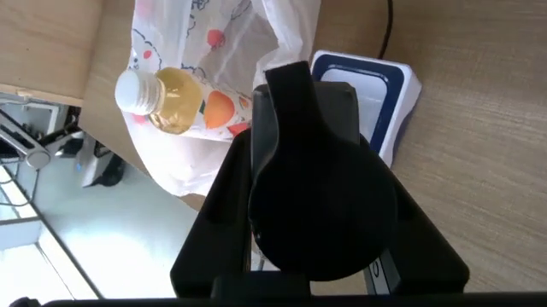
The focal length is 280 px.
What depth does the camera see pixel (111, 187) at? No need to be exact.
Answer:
194 centimeters
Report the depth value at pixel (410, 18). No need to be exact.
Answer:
29 centimeters
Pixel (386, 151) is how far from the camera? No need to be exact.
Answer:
23 centimeters
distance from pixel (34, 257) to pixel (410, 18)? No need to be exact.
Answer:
310 centimeters
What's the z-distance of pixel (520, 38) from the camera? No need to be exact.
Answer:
24 centimeters
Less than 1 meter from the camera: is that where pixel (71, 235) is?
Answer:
No
